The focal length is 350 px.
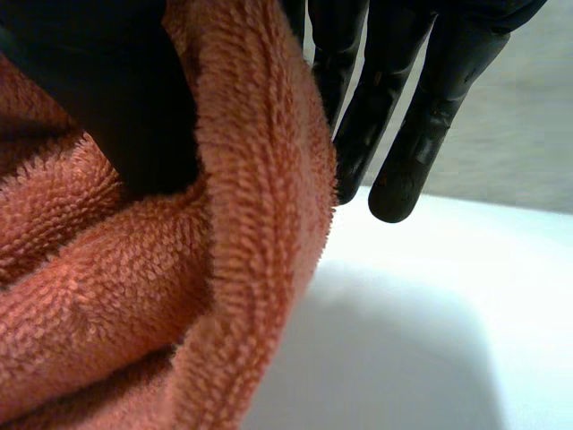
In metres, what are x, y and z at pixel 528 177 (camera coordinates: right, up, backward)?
(0.332, 0.046, -0.472)

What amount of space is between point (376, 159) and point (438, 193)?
0.345 ft

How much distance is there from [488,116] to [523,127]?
45mm

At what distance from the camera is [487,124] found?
1.567ft

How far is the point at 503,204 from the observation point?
490mm

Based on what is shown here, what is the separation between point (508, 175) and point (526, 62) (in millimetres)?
145

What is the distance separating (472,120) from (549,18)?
0.138 m

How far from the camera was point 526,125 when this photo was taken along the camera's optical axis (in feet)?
1.509

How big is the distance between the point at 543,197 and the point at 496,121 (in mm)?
121

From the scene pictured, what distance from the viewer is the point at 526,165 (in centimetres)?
47.0

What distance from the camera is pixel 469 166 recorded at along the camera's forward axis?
0.498 metres

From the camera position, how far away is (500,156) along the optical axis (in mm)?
480

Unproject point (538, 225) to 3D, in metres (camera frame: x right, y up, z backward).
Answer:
(0.291, -0.015, -0.399)

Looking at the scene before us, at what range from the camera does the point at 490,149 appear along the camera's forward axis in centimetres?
48.3

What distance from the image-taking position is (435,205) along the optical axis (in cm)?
46.3

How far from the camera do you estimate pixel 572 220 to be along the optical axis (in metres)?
0.433

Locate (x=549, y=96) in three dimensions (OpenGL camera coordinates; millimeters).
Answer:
(337, 147, -443)
